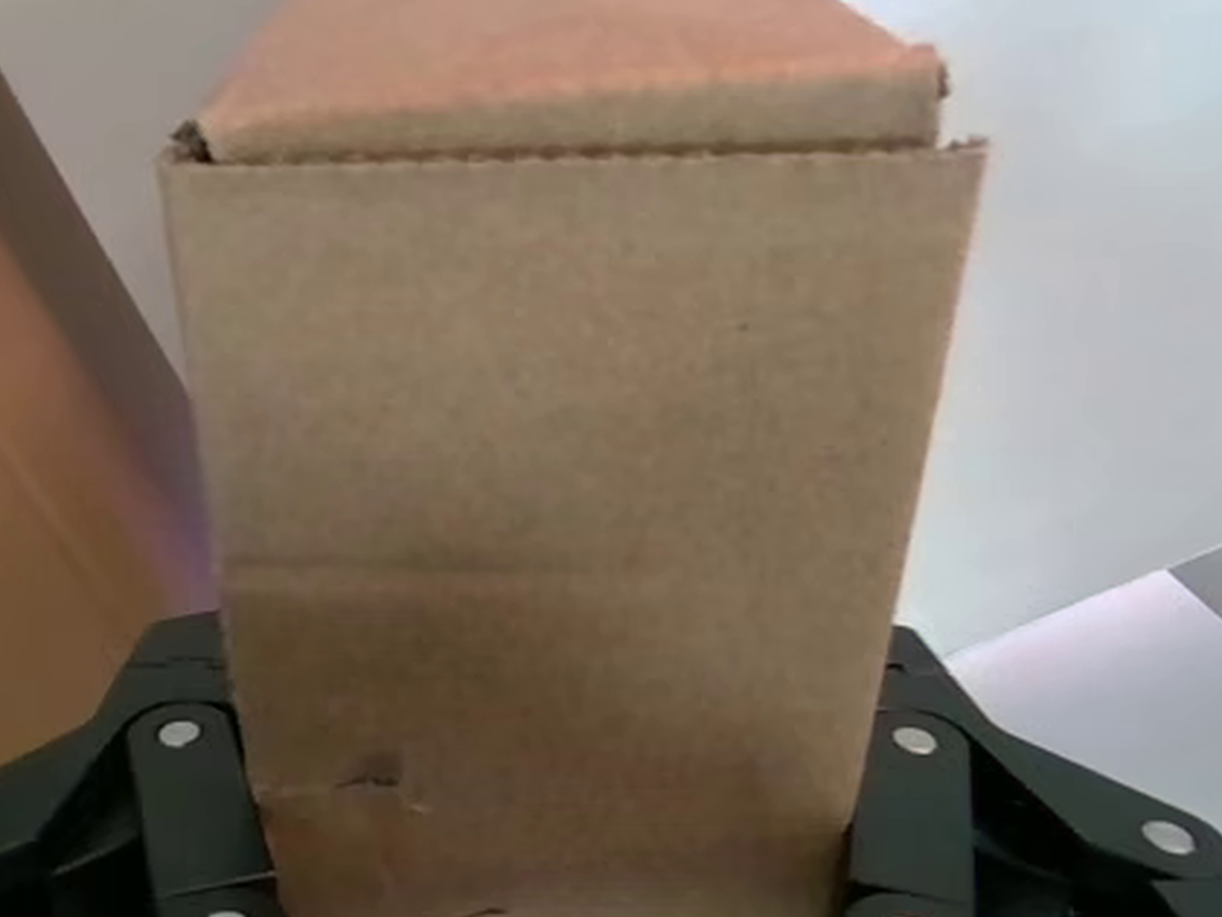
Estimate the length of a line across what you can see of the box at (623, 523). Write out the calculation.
True span ≈ 5.4 cm
Opposite edges: (201, 442), (898, 577)
Span in pixels = √((898 − 201)² + (577 − 442)²) = 710 px
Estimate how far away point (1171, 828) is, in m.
0.115
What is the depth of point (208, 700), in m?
0.132
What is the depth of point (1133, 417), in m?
0.378
